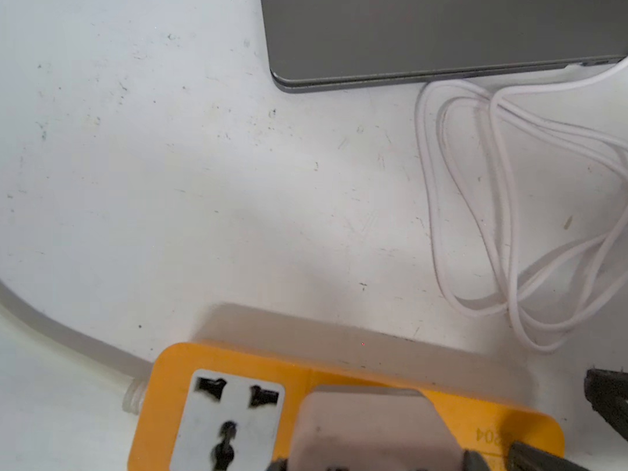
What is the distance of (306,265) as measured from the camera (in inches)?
7.24

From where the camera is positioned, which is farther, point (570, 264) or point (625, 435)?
point (570, 264)

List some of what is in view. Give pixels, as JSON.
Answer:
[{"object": "loose white cable", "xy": [536, 200]}]

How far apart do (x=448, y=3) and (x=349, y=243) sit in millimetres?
128

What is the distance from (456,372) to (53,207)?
0.194m

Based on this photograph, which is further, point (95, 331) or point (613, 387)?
point (95, 331)

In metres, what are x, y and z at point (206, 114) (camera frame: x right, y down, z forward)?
(-0.050, -0.054, 0.199)

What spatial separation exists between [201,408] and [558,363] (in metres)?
0.160

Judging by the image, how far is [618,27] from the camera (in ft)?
0.649

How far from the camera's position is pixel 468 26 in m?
0.197

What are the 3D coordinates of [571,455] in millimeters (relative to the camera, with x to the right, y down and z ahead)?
(120, 96, 164)

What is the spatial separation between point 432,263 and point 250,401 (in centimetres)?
9.9

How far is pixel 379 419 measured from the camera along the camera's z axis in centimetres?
9.3

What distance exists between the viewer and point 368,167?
0.635ft

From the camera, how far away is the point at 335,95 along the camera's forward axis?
201 mm

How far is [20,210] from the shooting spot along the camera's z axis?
0.191 meters

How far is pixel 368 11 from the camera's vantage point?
7.81 inches

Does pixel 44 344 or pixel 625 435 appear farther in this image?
pixel 44 344
